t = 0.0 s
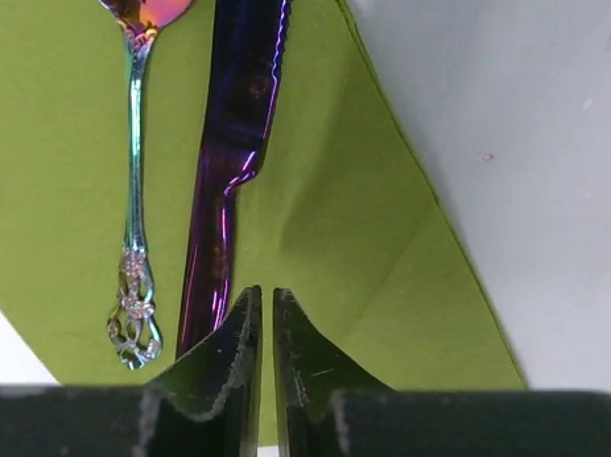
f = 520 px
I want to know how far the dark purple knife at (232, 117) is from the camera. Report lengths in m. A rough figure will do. 0.14 metres
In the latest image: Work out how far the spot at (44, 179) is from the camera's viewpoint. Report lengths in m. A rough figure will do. 0.18 metres
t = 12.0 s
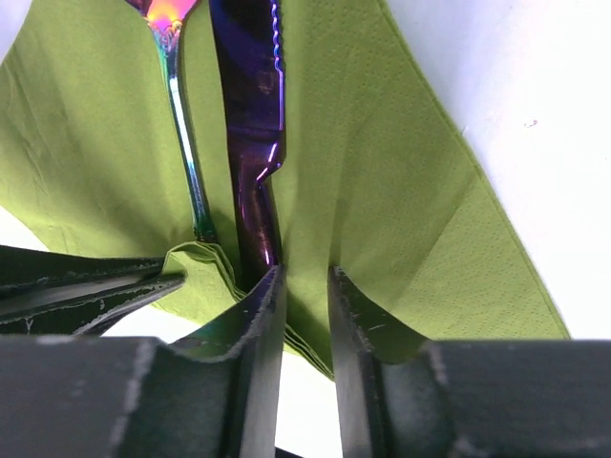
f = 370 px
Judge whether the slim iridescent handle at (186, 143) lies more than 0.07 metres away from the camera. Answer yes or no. yes
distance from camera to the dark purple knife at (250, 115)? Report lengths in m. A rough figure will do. 0.11 metres
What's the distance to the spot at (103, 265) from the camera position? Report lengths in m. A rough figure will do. 0.14 metres
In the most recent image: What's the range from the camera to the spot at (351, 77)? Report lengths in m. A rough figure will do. 0.10 metres
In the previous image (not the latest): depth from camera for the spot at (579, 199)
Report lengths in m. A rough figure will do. 0.13 metres
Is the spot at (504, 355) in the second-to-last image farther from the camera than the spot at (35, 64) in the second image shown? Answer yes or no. yes
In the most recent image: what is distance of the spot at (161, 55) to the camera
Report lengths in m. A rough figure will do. 0.11 metres
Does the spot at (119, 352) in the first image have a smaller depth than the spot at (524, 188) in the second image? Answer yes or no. no
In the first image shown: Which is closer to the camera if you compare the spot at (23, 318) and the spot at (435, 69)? the spot at (435, 69)
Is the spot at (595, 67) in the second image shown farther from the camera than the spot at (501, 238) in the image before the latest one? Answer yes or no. no
